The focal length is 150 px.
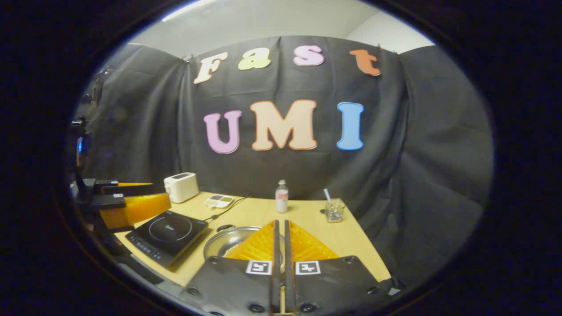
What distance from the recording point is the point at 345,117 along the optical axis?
0.730 meters

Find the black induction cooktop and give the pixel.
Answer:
(167,230)

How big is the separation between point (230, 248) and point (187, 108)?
1050 mm

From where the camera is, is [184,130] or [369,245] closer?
[369,245]

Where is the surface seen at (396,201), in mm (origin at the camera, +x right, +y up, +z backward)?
(791, -326, -698)

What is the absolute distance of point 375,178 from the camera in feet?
2.518

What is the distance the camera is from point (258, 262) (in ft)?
0.201

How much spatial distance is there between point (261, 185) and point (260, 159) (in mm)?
193

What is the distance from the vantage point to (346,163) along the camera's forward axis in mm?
790

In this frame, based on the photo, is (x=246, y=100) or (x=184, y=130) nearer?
(x=246, y=100)

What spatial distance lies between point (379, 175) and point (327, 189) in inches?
14.55

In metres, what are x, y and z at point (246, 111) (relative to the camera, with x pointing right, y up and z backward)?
(-0.208, 0.315, -0.801)

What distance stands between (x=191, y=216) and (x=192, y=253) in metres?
0.279

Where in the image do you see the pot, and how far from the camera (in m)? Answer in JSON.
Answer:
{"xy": [218, 241], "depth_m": 0.367}

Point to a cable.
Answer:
[215,216]

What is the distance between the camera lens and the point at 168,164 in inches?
32.56

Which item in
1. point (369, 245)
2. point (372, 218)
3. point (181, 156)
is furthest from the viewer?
point (181, 156)

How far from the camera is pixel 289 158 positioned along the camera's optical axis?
2.713 ft

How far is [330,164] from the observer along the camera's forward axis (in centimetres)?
80.5

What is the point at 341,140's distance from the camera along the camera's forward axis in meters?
0.764
